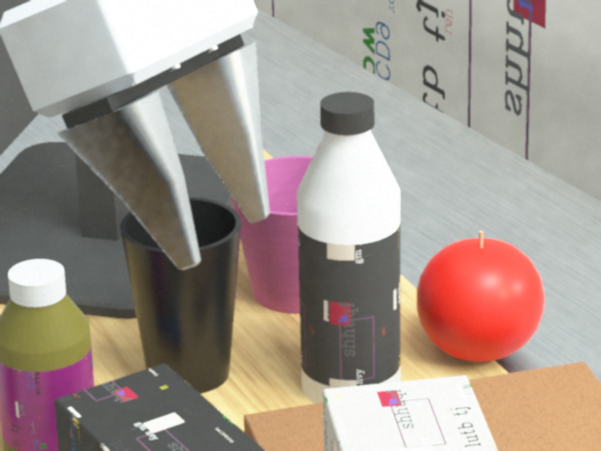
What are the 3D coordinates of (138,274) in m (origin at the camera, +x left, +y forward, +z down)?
(0.092, 1.292, 0.028)

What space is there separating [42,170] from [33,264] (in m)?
0.353

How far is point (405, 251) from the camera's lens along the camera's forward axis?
1.484 metres

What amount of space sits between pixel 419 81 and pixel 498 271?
0.575 meters

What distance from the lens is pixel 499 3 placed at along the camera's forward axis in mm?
1748

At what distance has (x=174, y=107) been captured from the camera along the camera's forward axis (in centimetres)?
169.7

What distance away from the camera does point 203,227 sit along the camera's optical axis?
133.4cm

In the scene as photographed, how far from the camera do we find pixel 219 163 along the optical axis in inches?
36.41

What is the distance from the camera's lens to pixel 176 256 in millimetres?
866

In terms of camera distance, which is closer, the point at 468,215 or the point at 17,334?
the point at 17,334

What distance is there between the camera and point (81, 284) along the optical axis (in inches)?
56.23

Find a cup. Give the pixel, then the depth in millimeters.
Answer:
(188, 298), 1288 millimeters

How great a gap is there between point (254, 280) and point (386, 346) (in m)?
0.144

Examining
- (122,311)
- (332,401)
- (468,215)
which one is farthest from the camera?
(468,215)

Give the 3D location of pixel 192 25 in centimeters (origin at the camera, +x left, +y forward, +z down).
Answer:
(4.2, 87.6, -7.7)

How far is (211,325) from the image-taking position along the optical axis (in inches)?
51.35

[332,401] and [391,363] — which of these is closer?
[332,401]

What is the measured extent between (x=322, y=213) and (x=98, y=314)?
21.7 cm
